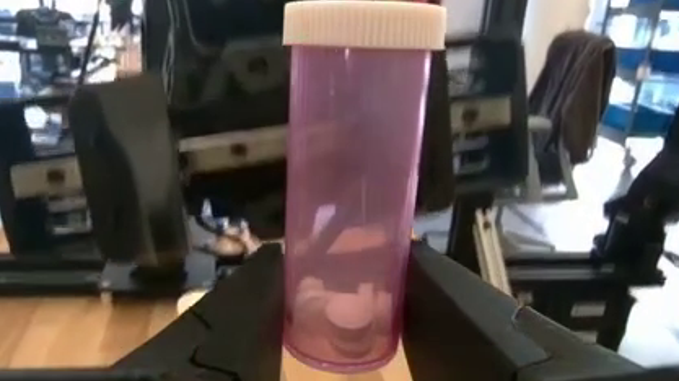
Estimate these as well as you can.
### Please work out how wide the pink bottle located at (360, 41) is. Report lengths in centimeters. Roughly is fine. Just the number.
2

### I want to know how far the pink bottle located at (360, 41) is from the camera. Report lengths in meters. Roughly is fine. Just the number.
0.08

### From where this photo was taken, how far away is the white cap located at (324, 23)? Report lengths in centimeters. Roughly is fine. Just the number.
8

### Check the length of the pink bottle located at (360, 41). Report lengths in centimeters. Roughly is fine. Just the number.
6

